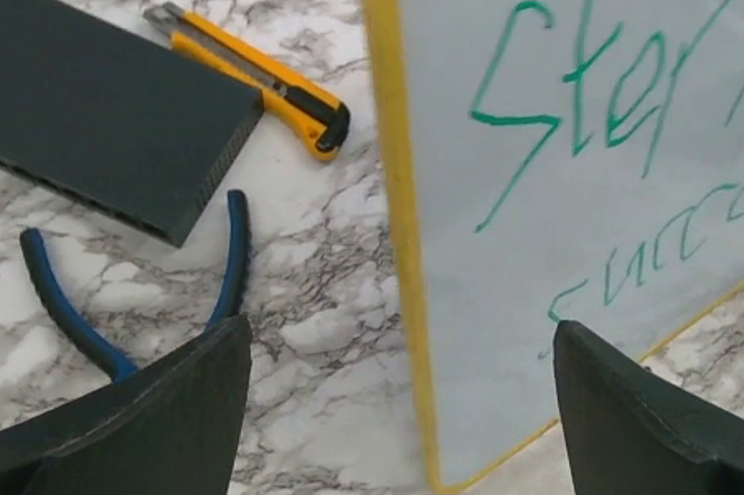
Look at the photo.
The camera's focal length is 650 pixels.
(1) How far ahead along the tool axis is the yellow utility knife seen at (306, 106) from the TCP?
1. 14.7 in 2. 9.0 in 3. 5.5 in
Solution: 2.
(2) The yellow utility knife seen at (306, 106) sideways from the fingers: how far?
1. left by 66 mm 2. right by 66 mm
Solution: 1.
